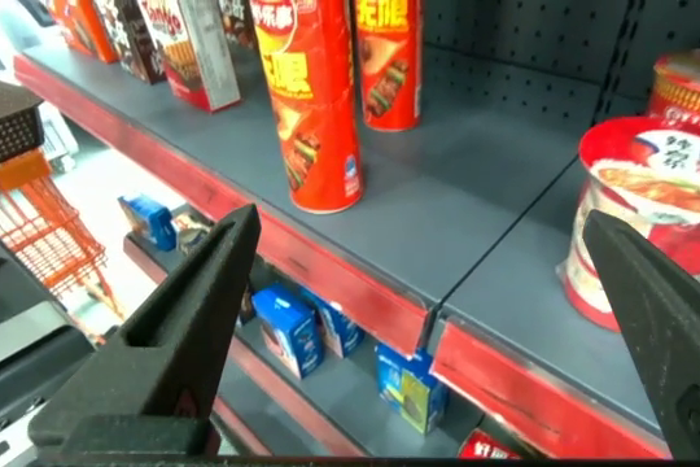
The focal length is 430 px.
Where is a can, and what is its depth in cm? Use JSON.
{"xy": [389, 90], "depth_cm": 43.7}
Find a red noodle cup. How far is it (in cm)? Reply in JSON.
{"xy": [695, 186], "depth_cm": 20.5}
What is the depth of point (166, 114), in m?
0.515
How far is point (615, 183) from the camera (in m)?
0.207
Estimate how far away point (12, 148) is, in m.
0.697
